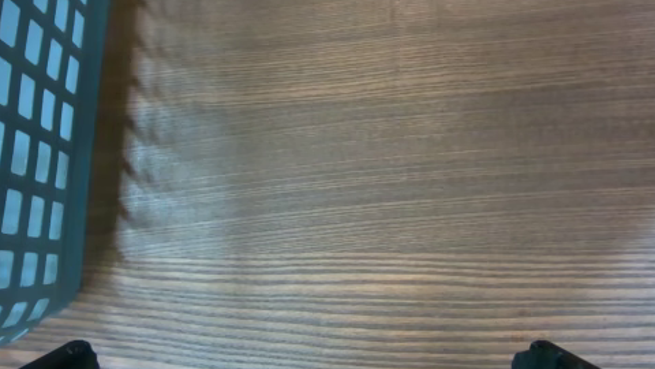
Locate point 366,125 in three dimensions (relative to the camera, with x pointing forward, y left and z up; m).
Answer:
(0.347, -0.030, 0.046)

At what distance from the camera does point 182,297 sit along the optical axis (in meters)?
0.34

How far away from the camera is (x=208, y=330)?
32.8cm

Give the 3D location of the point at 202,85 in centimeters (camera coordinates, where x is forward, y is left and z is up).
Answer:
(36.9, 10.4, 8.2)

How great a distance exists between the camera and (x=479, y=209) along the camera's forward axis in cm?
32.5

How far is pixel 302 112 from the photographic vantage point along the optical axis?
0.35 meters

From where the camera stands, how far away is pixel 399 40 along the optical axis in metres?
0.36

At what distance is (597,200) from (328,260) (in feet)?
0.64

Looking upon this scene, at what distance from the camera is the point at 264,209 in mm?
342

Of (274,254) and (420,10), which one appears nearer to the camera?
(274,254)

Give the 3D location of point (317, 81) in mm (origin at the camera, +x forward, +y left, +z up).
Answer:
(359, 9, 82)

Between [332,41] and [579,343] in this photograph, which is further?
[332,41]

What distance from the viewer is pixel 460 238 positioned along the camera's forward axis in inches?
12.69

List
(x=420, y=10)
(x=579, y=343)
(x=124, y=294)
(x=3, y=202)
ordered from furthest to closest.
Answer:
(x=420, y=10)
(x=124, y=294)
(x=579, y=343)
(x=3, y=202)

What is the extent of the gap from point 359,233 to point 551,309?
143 mm

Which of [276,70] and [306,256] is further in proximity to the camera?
[276,70]

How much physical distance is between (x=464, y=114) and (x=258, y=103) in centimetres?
16.1

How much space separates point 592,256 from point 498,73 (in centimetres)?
14.9

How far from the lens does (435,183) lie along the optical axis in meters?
0.33

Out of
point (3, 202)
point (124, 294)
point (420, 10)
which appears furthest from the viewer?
point (420, 10)

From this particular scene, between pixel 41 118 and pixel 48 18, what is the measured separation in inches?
2.67

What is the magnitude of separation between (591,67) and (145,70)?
13.93 inches

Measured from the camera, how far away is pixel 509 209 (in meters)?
0.32
